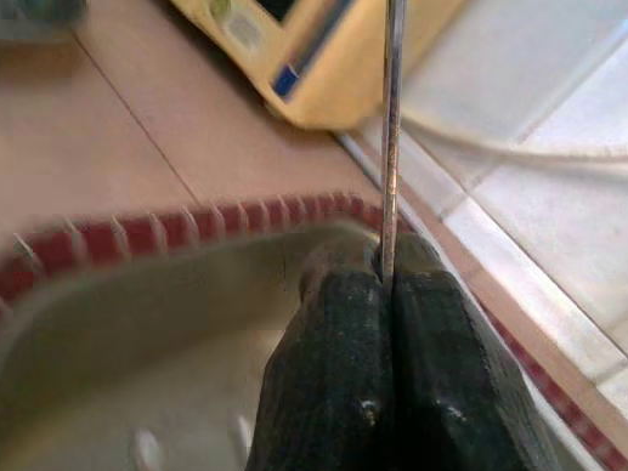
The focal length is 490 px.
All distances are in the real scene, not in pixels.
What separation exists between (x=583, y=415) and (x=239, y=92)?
1.140 ft

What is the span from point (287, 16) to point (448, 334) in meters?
0.296

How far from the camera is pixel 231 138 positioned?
0.306 meters

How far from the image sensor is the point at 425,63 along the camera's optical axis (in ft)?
1.412

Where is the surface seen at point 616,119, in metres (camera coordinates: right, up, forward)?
(0.232, 0.089, 0.364)

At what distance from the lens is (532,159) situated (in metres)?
0.398

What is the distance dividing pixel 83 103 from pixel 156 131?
3.7 centimetres

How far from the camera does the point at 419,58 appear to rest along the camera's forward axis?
0.419 m

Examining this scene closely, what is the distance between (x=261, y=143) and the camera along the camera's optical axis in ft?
1.071

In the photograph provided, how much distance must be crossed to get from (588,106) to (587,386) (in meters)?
0.225

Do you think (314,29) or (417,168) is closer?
(314,29)

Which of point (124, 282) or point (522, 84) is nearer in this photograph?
point (124, 282)

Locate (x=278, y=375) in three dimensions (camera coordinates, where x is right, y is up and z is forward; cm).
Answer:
(-0.4, -1.7, 6.1)

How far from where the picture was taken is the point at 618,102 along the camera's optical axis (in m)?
0.362

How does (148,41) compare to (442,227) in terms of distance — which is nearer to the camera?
(148,41)

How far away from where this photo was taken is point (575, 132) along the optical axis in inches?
14.95

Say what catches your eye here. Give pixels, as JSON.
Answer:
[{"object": "thin metal utensil", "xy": [394, 88]}]

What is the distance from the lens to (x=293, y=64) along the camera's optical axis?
0.317 metres
